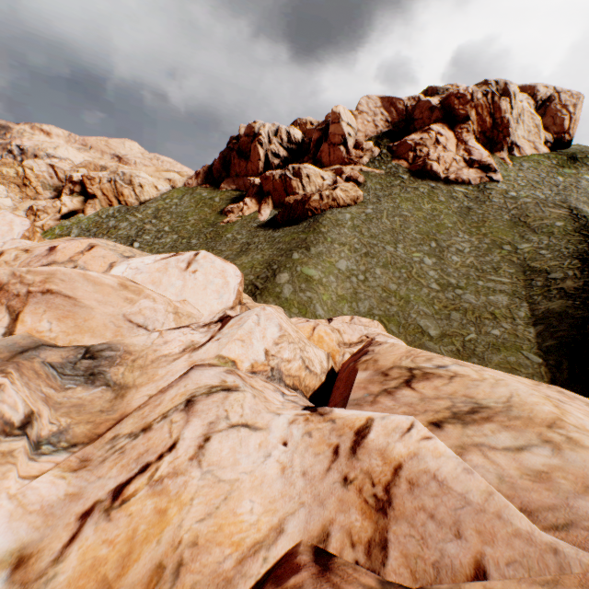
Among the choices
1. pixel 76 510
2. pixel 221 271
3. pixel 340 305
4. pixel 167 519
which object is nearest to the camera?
pixel 167 519

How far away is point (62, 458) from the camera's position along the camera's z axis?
5520 millimetres

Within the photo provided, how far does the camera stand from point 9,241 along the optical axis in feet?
52.4

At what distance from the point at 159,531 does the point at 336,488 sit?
107 inches

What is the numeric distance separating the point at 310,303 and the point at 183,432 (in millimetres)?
19937

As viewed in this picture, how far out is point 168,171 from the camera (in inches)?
2400

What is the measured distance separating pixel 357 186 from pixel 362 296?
22.1m

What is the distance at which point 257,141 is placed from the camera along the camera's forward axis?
2035 inches

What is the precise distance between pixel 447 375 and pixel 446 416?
74.2 inches

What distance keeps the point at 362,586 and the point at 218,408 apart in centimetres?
369

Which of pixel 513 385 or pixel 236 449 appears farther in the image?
pixel 513 385

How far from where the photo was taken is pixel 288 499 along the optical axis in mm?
4738

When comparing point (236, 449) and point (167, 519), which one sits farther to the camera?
point (236, 449)

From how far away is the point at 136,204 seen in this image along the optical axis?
51.7 m

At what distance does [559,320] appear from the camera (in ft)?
69.5

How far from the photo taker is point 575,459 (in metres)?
4.57

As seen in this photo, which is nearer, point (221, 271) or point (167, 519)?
point (167, 519)

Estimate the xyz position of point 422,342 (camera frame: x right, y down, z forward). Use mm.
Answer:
(9822, 3697, 22531)

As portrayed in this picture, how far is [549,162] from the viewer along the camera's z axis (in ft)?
149

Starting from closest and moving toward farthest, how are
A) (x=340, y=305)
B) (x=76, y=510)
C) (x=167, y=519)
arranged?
(x=167, y=519) < (x=76, y=510) < (x=340, y=305)

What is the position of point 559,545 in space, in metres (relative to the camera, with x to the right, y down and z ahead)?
(3.08, 2.92, 3.43)

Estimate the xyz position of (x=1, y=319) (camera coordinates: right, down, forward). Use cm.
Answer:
(-789, 68, 793)

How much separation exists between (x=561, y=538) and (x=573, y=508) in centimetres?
55
